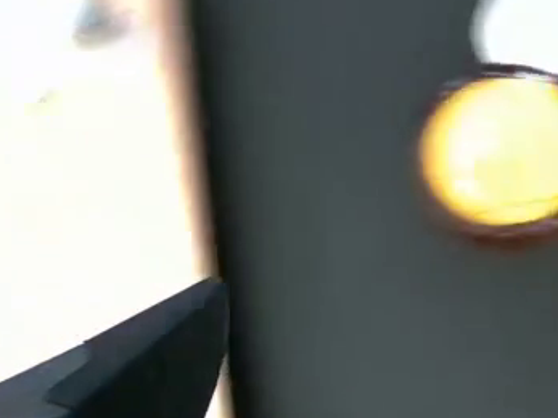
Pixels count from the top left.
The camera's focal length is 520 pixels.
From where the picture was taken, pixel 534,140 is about 16.0 cm away.
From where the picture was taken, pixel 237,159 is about 34.1 cm away.
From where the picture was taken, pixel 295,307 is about 32.8 cm away.
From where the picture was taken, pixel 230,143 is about 34.3 cm away.
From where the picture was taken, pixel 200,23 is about 35.0 cm away.
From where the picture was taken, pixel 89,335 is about 32.9 cm away.
